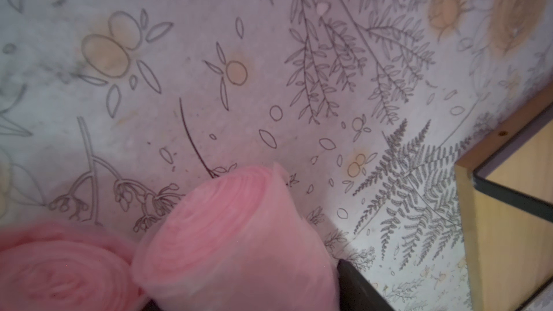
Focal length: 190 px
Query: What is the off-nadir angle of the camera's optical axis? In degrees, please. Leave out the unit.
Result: 27
